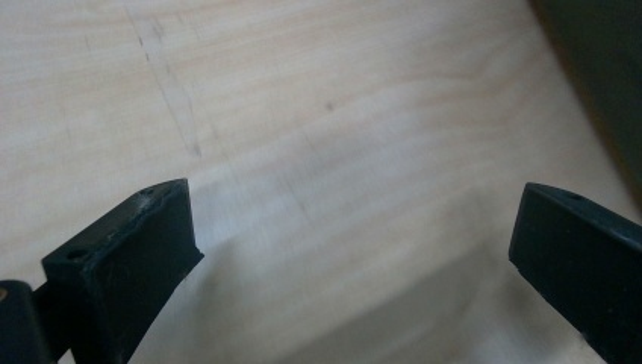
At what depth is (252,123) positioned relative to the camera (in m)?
0.13

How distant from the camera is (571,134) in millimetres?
133

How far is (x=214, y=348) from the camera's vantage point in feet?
0.31

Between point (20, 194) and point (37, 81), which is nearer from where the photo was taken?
point (20, 194)

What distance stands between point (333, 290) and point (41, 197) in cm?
10.5

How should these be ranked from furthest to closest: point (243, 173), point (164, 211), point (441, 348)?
point (243, 173) > point (441, 348) > point (164, 211)

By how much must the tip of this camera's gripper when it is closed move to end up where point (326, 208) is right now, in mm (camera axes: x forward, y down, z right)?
(2, 2, -8)

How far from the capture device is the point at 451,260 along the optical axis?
4.30 inches

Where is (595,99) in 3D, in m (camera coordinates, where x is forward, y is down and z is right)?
(0.141, -0.036, 0.119)

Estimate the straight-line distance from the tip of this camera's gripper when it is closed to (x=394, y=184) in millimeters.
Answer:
20

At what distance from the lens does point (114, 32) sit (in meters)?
0.15

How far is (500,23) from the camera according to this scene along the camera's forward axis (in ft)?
0.52

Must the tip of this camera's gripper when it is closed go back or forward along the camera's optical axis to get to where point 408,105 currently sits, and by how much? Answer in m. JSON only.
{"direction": "forward", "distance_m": 0.022}

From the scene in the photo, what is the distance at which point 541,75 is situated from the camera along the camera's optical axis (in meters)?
0.15

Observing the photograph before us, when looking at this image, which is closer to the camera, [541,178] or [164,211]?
[164,211]

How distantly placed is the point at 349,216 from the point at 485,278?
0.160 feet

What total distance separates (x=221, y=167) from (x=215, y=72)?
46 millimetres

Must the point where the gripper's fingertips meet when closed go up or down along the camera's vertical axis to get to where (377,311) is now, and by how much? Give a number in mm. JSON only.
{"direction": "down", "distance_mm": 33}

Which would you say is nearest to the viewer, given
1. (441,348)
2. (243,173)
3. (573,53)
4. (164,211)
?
(164,211)

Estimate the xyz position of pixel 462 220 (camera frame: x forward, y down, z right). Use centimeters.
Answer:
(11.5, 1.3, 5.0)

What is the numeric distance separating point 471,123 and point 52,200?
6.22 inches

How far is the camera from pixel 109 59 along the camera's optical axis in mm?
140

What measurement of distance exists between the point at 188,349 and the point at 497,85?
6.06 inches

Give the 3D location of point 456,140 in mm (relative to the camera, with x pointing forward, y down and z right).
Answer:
(129, -17, 53)

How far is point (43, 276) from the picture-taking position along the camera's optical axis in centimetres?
10.1

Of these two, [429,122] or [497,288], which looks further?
[429,122]
